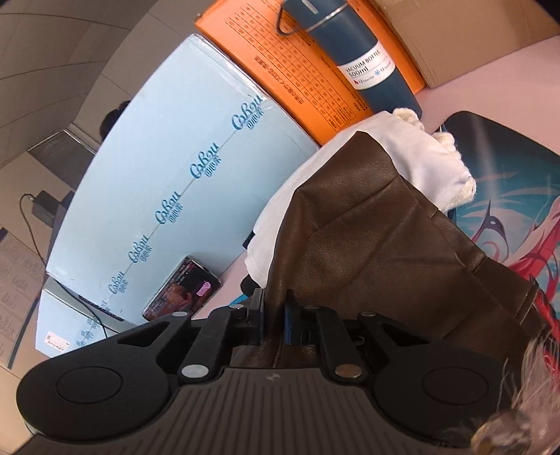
> Depth of the brown leather-look garment located at column 367, row 237 from the viewer (cm)? Roughly is fine. Answer in JSON.
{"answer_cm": 13}
> which of pixel column 108, row 244 and pixel column 386, row 90 does the camera see from farther away
Answer in JSON.
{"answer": "pixel column 108, row 244"}
> How far into the scene is pixel column 157, row 302, counting from the camera (cm)? Roughly is fine. Answer in JSON.
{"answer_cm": 42}
> Depth to pixel column 349, row 41, please. [cm] Roughly is fine. Answer in JSON.
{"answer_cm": 22}
> depth of pixel column 105, row 253
[cm] Roughly is fine. Answer in JSON.
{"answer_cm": 37}
> Which is nearer to the camera, would you say: pixel column 177, row 25 or pixel column 198, row 262? Answer in JSON.
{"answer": "pixel column 198, row 262"}
> What's the spatial distance between pixel column 105, row 253 and the brown leather-look garment located at column 367, row 237 (cm)? Roughly is fine. Answer in JSON.
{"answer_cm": 40}
> Using depth, how far is pixel column 157, row 302 from pixel column 349, row 41 (cm)? Roughly is fine. Answer in JSON.
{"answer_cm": 48}
